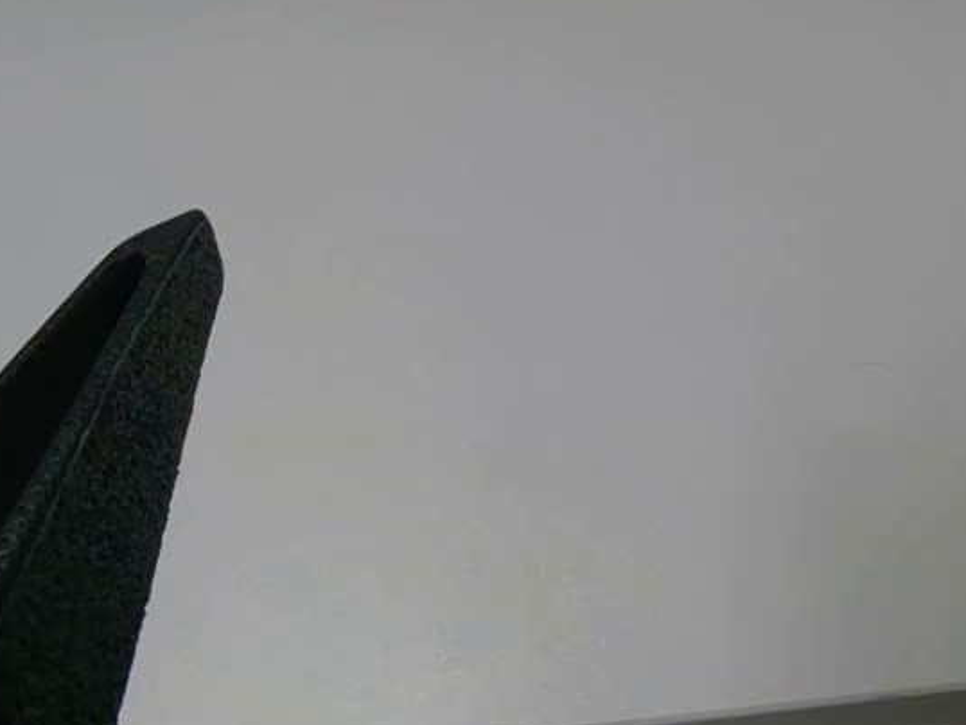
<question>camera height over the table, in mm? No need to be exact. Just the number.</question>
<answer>210</answer>
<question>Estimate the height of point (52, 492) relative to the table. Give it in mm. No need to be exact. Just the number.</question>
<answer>147</answer>
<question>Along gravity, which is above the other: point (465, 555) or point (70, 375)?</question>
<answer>point (70, 375)</answer>
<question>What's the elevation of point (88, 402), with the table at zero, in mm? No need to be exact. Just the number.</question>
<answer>145</answer>
